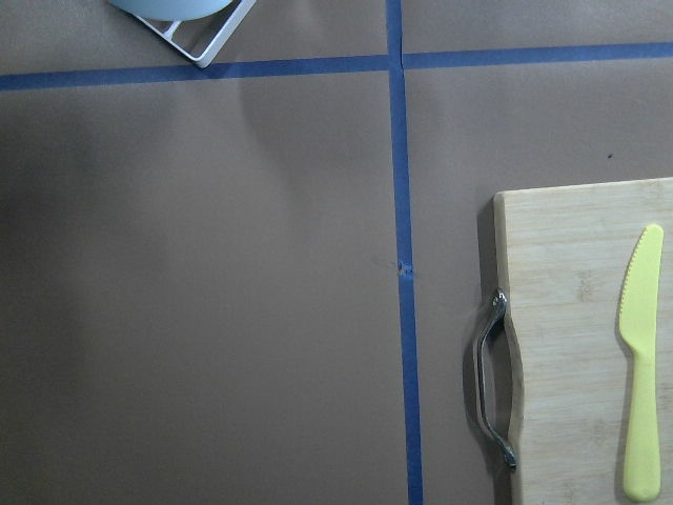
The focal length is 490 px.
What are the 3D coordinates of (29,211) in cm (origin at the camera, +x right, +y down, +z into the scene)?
(-19.6, -2.8, 31.2)

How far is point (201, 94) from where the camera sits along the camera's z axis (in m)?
0.312

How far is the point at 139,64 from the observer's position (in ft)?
1.019

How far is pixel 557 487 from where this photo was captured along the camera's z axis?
0.310m

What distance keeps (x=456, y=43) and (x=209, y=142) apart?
0.170 meters

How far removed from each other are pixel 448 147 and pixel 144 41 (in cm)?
20.5

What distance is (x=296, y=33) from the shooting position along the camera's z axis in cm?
31.2

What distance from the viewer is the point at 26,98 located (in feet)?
1.016

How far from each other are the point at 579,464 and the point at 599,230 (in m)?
0.148

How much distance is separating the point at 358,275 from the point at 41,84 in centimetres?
23.5

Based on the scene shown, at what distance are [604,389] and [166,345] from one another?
28.0 cm

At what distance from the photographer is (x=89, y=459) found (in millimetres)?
317

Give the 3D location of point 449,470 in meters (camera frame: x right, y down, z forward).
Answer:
(0.074, 0.142, 0.322)

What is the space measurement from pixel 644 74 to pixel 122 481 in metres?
0.430

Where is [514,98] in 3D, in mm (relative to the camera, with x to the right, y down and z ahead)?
(114, -101, 315)

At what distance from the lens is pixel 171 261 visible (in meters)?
0.315

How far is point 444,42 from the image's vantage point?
31.3 cm

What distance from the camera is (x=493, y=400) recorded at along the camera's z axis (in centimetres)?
32.1
